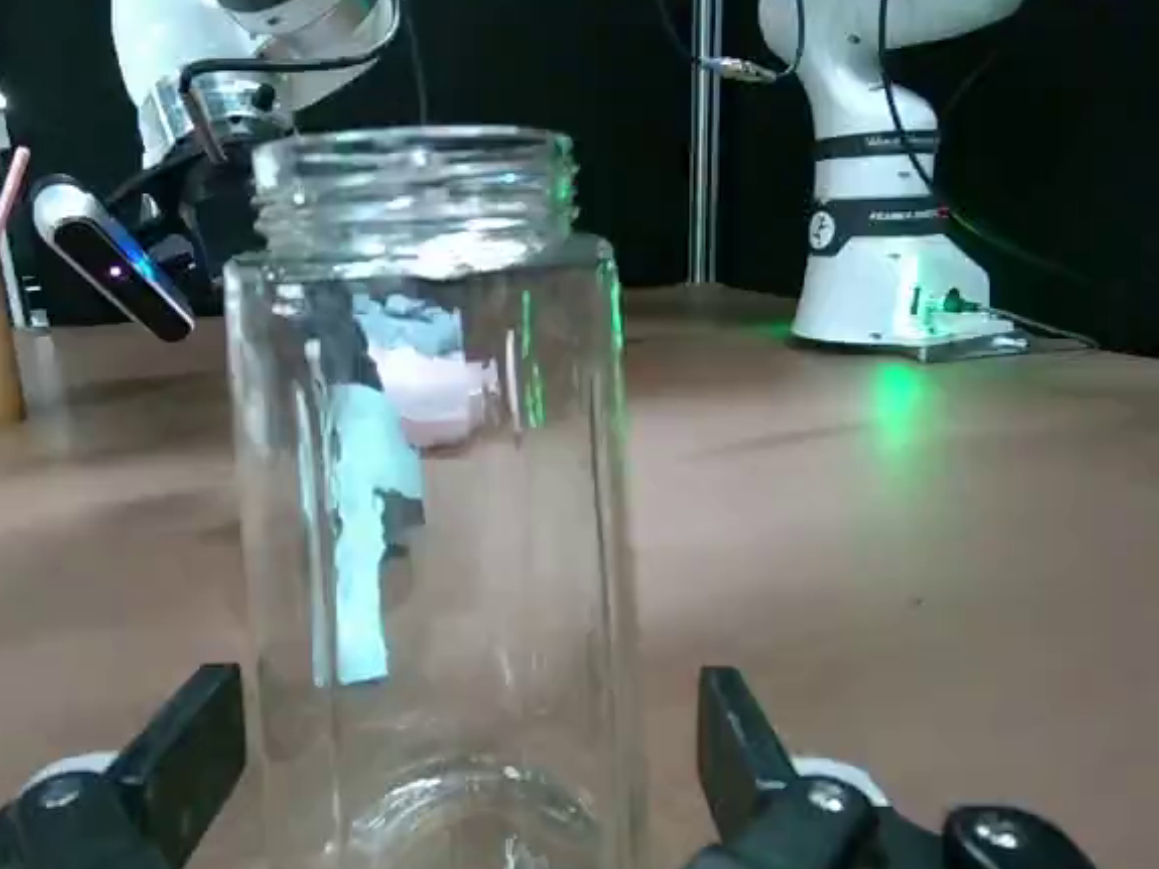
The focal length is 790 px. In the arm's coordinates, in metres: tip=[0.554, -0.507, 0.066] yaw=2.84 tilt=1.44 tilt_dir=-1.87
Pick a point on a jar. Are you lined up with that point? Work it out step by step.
Jar: pixel (424, 511)
Spot straight below the gripper: (476, 676)
Gap right in the picture ≈ -0.004 m
Gap up in the picture ≈ -0.023 m, after correcting for the viewing angle (in raw pixels, the point is above the landing spot)
Picture right, in the arm's axes = (cos(yaw), sin(yaw)) = (cos(2.84), sin(2.84)) = (-0.955, 0.297)
Picture up, in the arm's axes = (-sin(yaw), cos(yaw)) = (-0.297, -0.955)
Move = gap right * picture right + gap up * picture up = -0.004 * (-0.955, 0.297) + (-0.023) * (-0.297, -0.955) = (0.011, 0.021) m
Target = tip + move = (0.554, -0.507) + (0.011, 0.021) = (0.565, -0.486) m
Length of the move = sqrt(0.011^2 + 0.021^2) = 0.024 m
Lined up (within 0.02 m)? 0.024 >= 0.02, so no
